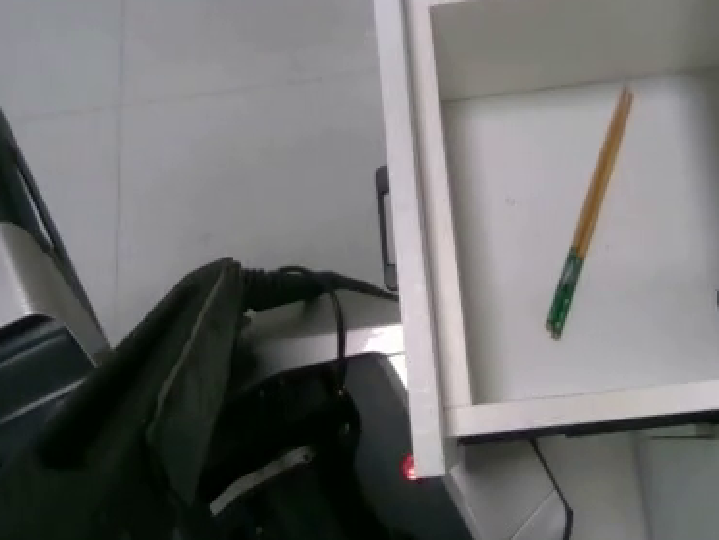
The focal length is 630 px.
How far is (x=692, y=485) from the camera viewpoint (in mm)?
546

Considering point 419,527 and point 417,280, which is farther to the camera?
point 419,527

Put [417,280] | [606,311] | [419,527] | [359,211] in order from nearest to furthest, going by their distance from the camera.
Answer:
1. [417,280]
2. [606,311]
3. [419,527]
4. [359,211]

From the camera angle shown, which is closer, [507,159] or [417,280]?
[417,280]

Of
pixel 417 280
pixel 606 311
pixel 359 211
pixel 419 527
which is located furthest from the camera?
pixel 359 211

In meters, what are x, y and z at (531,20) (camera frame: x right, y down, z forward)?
(0.126, -0.183, 0.457)

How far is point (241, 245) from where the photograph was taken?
1.019m

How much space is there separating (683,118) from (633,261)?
14.2 centimetres

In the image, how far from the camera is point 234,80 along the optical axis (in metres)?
1.094

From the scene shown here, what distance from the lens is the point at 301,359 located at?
2.350 ft

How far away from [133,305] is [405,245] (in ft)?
2.527

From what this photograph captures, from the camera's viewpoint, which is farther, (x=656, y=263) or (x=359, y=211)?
(x=359, y=211)

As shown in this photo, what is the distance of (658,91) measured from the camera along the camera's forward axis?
53.1 centimetres

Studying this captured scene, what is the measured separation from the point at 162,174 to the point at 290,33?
12.32 inches

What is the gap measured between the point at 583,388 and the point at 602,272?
10.0 centimetres

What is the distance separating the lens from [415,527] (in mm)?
671

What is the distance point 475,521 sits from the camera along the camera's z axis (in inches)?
25.24

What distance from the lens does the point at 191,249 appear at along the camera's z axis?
1039 mm

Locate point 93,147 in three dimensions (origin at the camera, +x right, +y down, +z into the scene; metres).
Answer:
(-0.441, -0.205, 1.136)

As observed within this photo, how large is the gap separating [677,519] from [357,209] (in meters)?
0.607

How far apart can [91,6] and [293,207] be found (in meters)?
0.561

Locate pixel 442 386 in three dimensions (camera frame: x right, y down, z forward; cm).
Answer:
(5.1, 7.1, 38.1)

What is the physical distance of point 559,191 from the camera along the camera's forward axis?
0.542m
